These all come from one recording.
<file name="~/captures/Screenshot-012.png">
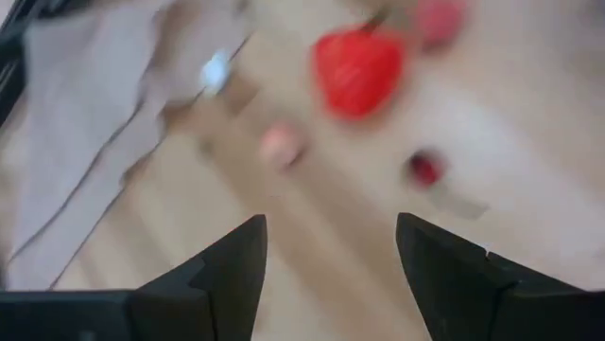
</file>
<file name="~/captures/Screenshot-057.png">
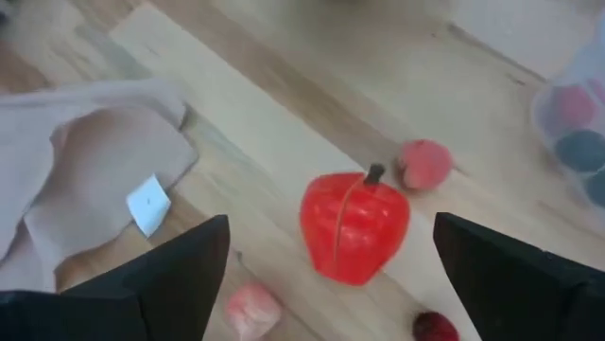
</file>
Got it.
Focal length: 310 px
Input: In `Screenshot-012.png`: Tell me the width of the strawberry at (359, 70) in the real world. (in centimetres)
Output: I'd put it at 5.2 cm.
